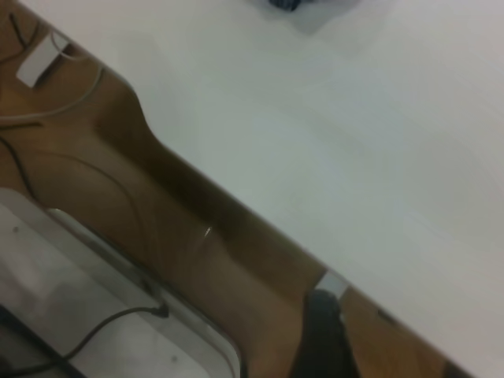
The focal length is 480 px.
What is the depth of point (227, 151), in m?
0.40
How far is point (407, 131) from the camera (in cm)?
39.6
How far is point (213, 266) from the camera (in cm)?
117.5
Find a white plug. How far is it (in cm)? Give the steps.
Pixel: (36, 64)
Edge pixels: (33, 50), (50, 66)
Size in the image = sqrt((50 - 33)^2 + (66 - 50)^2) = 23 px
True size: about 6.5 cm
Distance = focal length * true size / size in the image = 480 * 6.5 / 23 = 135.7 cm
